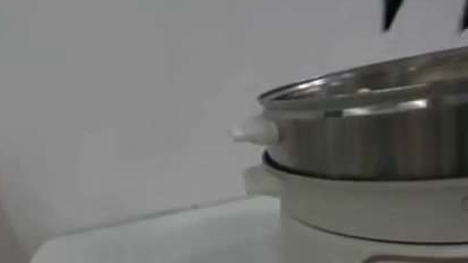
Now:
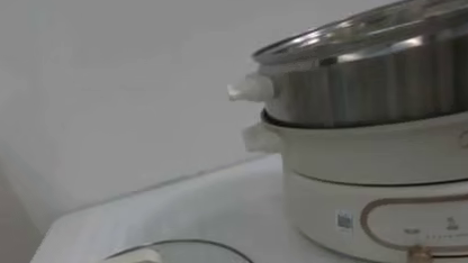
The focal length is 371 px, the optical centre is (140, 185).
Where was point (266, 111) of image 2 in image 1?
[267, 154]
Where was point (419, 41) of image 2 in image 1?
[424, 103]
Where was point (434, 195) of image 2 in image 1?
[436, 255]
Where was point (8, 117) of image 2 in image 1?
[6, 134]
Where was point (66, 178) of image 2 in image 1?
[59, 200]
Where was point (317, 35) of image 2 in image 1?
[322, 83]
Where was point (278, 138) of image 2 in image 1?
[279, 183]
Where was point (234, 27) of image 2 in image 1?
[239, 67]
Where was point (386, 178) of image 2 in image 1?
[388, 234]
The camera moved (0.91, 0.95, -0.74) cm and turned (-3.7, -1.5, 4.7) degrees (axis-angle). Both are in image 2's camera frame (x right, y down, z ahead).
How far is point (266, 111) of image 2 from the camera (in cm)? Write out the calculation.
Same point in image 1: (267, 154)
Lens distortion: small
With the camera's turn undone = (267, 154) rotated by (3.7, 1.5, -4.7) degrees = (275, 118)
Disparity in x = 275 − 266 = 9 px, too small to triangulate
Estimated depth ≈ 42.7 cm
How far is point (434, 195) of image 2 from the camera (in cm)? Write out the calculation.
Same point in image 1: (436, 255)
Lens distortion: small
With the camera's turn undone = (436, 255) rotated by (3.7, 1.5, -4.7) degrees = (454, 207)
Disparity in x = 454 − 434 = 20 px
Pixels from centre = 454 − 140 = 314 px
Depth = (focal length × move right − pixels from centre × move ahead) ÷ disparity = (371 × 0.91 − 314 × (-0.74)) ÷ 20 = (337.61 − (-232.36)) ÷ 20 = 569.97 ÷ 20 = 28.5 cm
